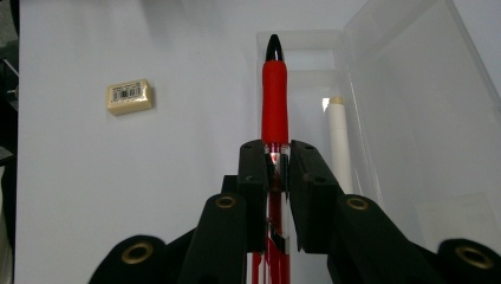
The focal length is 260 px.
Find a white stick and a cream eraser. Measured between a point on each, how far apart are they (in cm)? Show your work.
White stick: at (339, 146), depth: about 17.9 cm
Cream eraser: at (129, 97), depth: about 20.2 cm
Difference across the image: about 16.2 cm
Depth difference = 20.2 - 17.9 = 2.3 cm
Distance = sqrt(difference across the image^2 + depth difference^2) = sqrt(16.2^2 + 2.3^2) = 16.4 cm
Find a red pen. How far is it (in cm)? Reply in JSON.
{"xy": [275, 265], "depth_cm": 8.3}
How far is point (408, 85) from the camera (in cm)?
15.1
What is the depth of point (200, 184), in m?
0.185
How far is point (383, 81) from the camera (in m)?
0.172
